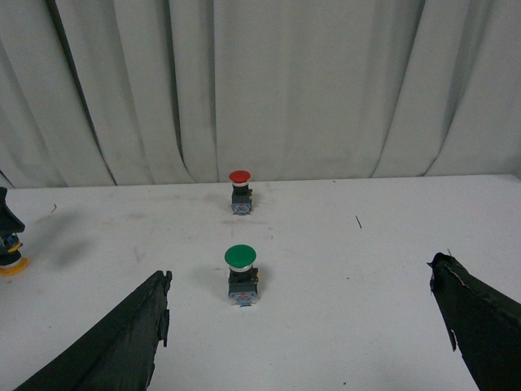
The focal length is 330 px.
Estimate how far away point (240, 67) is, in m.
0.562
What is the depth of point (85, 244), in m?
0.544
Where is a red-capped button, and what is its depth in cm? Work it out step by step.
Location: (239, 177)
Edge pixels: (229, 176), (250, 176)
Span in pixels = 250 - 229 = 21 px
Actual span ≈ 3.8 cm
Distance = focal length * actual span / span in pixels = 330 * 3.8 / 21 = 59.7 cm
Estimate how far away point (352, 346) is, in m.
0.368
